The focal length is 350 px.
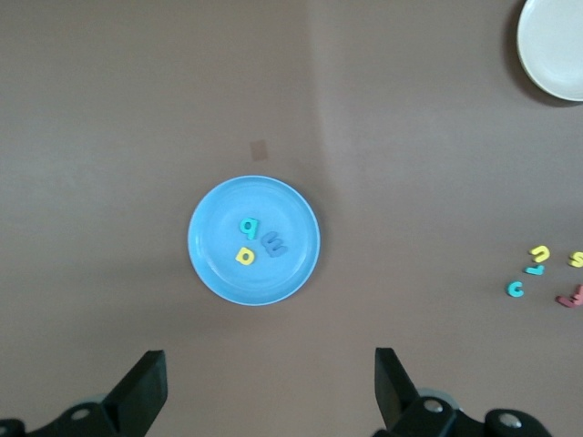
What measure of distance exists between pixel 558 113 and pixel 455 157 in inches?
6.87

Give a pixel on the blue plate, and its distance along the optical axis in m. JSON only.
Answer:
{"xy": [219, 274], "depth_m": 0.550}

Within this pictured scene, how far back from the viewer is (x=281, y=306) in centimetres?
56.4

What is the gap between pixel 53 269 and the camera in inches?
21.93

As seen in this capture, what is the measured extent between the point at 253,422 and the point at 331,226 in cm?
34.9

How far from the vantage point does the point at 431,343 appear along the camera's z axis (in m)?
0.570

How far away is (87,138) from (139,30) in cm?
18.3

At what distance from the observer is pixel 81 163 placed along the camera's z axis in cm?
54.4

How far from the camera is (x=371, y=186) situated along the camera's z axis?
55.0cm

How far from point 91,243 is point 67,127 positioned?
0.182m

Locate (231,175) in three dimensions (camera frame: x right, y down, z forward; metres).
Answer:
(-0.097, -0.073, 0.547)

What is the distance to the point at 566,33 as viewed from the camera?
1.733 feet

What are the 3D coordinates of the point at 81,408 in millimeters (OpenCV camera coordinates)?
(-64, 56, 105)

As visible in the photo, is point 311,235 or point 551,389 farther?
point 551,389

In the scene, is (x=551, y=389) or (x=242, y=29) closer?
(x=242, y=29)

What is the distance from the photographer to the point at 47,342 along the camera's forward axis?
0.566 metres

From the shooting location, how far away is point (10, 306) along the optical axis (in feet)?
1.840
